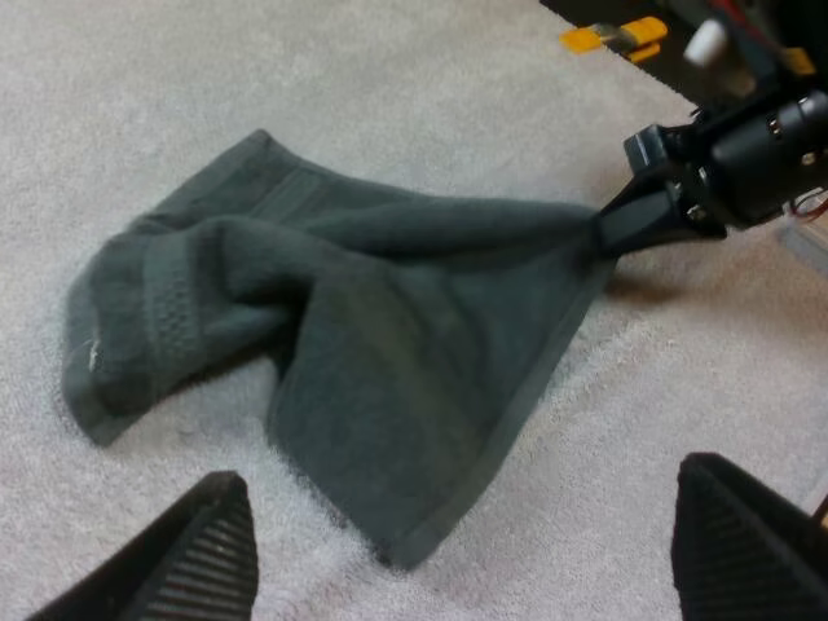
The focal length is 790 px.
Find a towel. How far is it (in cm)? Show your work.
Location: (415, 317)
Edges: (122, 234), (535, 404)
Span in the image = √((535 - 122)² + (404 - 234)²) = 447 px
True span ≈ 25.2 cm
Depth = focal length · true span / span in the image = 790 · 25.2 / 447 = 44.5 cm
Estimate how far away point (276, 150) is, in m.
0.531
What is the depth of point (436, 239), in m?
0.480
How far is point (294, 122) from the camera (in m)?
0.571
